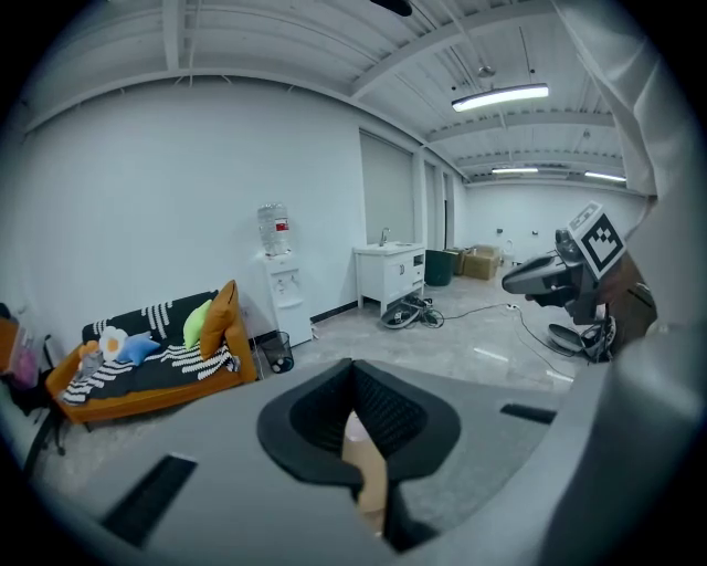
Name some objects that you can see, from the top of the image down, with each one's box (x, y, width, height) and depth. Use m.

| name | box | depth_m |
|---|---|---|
| clear water jug | [257, 202, 34, 53] | 1.257 |
| cardboard box | [463, 245, 37, 36] | 3.150 |
| cardboard box | [445, 248, 22, 27] | 3.471 |
| dark green bin | [424, 250, 33, 36] | 2.767 |
| white water dispenser | [264, 253, 49, 93] | 1.455 |
| orange pillow | [200, 280, 38, 80] | 0.776 |
| black trash bin | [260, 332, 34, 42] | 1.205 |

